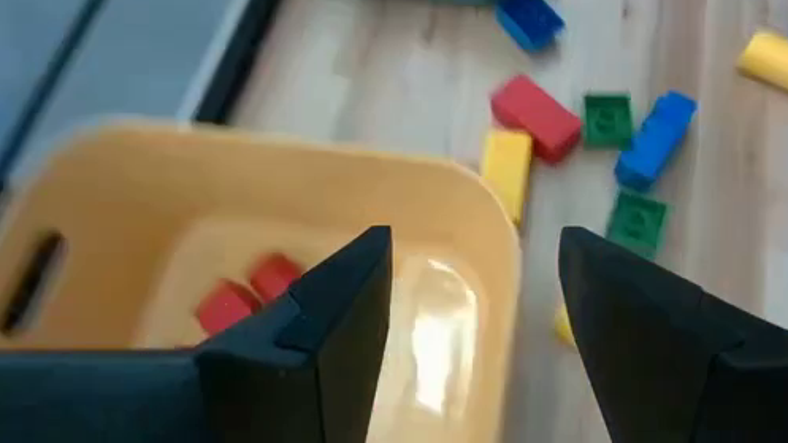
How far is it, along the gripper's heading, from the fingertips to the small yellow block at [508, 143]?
The small yellow block at [508, 143]: 234 mm.

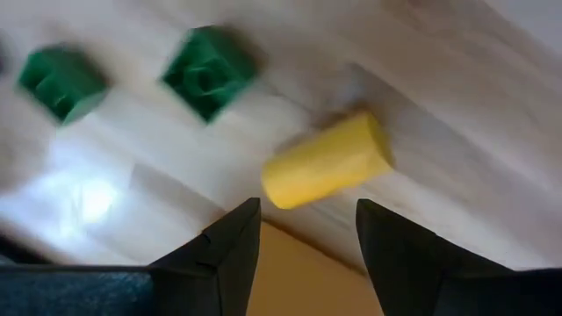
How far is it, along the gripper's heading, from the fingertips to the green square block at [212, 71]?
The green square block at [212, 71]: 40 mm.

